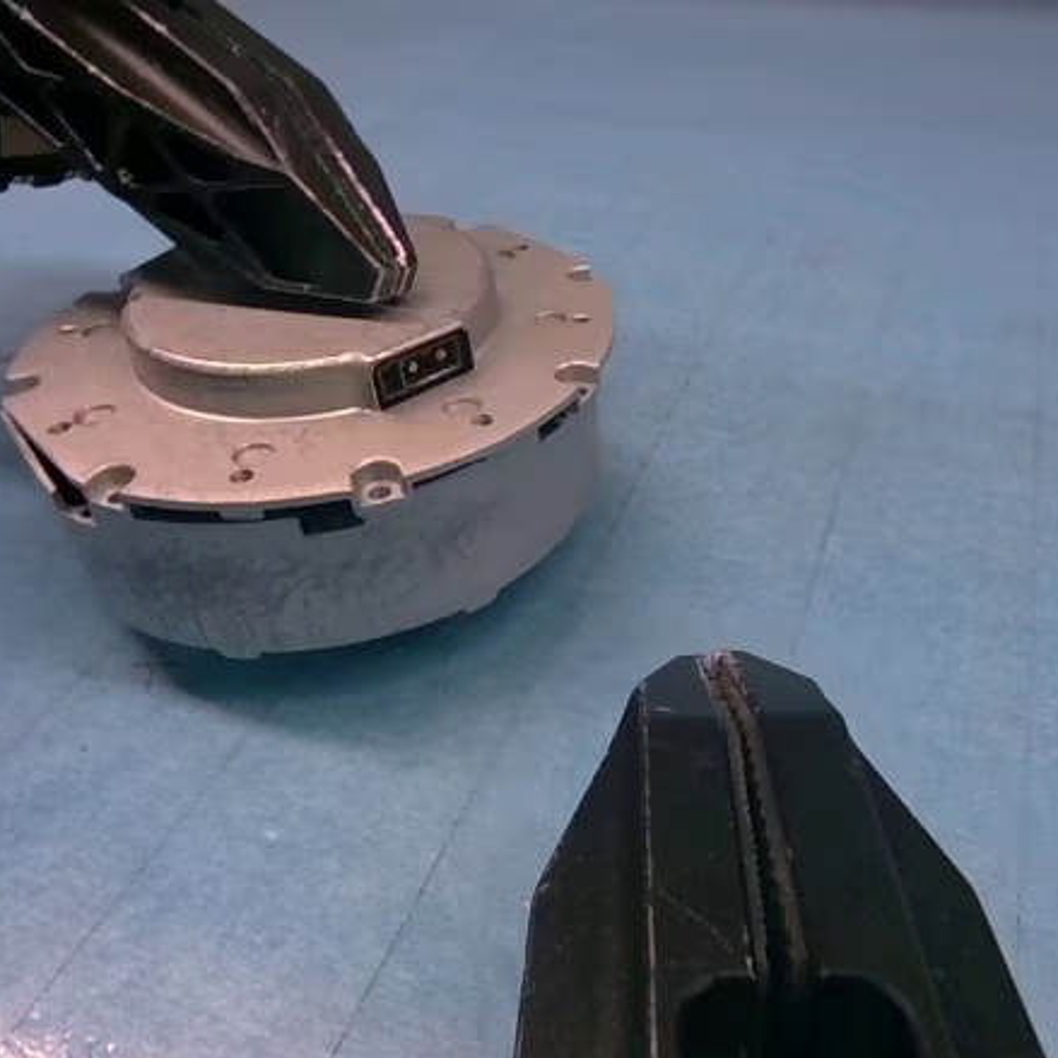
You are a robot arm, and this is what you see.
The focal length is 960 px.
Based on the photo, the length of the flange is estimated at 81 millimeters.
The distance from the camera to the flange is 127 millimeters.
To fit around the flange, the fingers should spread 50 millimeters.
